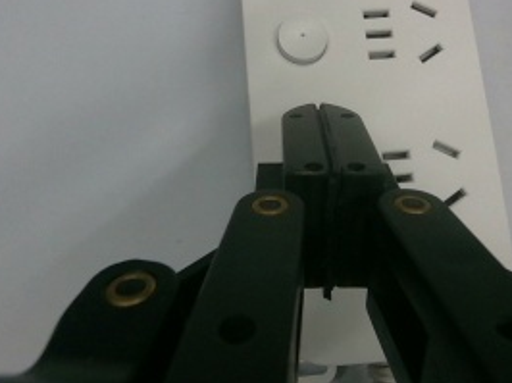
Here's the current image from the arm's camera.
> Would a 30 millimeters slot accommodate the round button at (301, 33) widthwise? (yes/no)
yes
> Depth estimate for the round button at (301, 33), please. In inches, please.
5.0 inches
